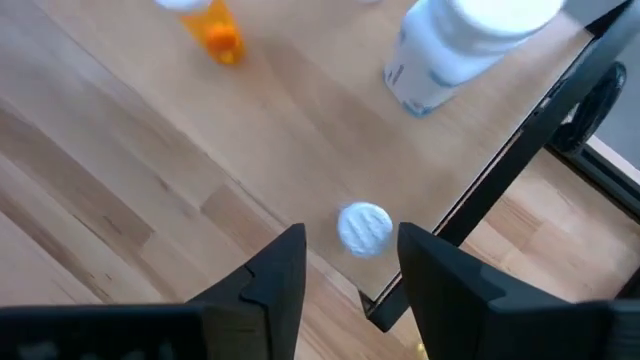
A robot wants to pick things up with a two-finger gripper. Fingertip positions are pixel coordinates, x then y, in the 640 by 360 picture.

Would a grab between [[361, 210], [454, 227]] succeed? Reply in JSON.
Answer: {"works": false, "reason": "finger_hits_object"}

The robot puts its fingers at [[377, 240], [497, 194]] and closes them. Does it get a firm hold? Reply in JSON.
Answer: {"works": false, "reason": "finger_hits_object"}

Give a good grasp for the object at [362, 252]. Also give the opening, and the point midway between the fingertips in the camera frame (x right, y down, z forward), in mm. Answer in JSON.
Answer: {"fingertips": [[324, 255], [388, 185]], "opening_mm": 41, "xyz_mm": [13, 17, 142]}

